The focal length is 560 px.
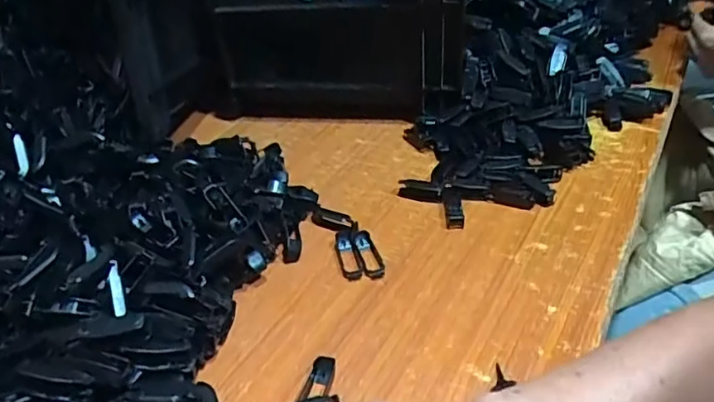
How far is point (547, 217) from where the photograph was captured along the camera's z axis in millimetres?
544

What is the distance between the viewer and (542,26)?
0.696 m

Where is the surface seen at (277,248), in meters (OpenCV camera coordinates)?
(-0.076, 0.045, 0.530)

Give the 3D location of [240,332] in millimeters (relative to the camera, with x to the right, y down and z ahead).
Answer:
(-97, 109, 463)

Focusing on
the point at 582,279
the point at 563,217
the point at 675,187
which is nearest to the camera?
the point at 582,279

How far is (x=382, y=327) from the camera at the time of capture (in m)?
0.453

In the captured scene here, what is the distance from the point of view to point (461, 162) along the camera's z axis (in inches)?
23.80

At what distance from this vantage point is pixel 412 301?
1.562 feet

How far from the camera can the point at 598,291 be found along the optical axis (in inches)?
18.24

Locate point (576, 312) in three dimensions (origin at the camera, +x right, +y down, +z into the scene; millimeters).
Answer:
(177, 90, 450)

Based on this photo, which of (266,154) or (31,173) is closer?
(31,173)

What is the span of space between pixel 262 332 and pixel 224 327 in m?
0.031

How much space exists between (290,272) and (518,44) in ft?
1.372

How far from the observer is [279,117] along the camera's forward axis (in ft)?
2.456

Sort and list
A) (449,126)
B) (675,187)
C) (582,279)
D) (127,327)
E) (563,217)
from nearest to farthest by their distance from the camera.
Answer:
(127,327)
(582,279)
(563,217)
(449,126)
(675,187)

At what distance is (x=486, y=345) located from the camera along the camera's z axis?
0.431 meters

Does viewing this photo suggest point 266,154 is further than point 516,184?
Yes

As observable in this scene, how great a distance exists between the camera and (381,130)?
2.311 ft

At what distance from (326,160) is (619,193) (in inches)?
12.52

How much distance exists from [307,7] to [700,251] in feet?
1.760

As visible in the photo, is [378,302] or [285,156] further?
[285,156]

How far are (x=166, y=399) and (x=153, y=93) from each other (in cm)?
34.6

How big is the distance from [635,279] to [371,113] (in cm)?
39.0
